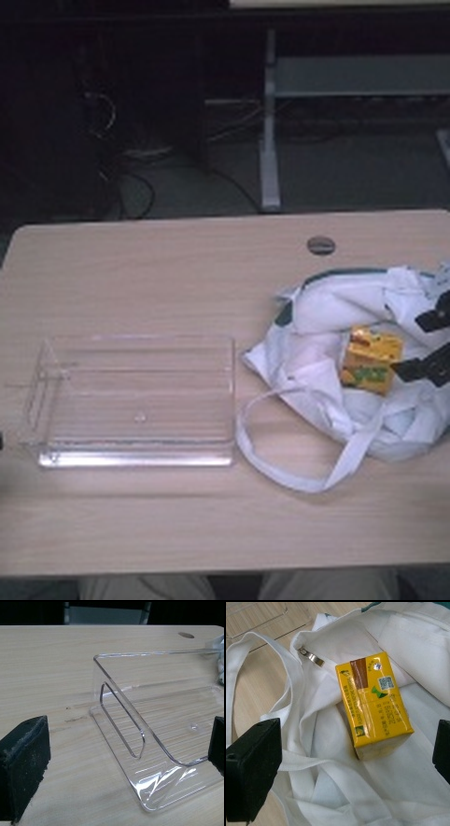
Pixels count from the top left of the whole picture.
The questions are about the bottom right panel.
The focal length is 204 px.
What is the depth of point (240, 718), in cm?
25.5
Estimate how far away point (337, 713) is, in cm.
23.1
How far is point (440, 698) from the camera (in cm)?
24.0
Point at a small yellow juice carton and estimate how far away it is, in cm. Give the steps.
Location: (373, 704)
Edge pixels: (357, 659), (384, 739)
Apparent size = sqrt((384 - 357)^2 + (739 - 659)^2) = 84 px
True size: about 6.1 cm
Depth = focal length * true size / apparent size = 204 * 6.1 / 84 = 14.8 cm
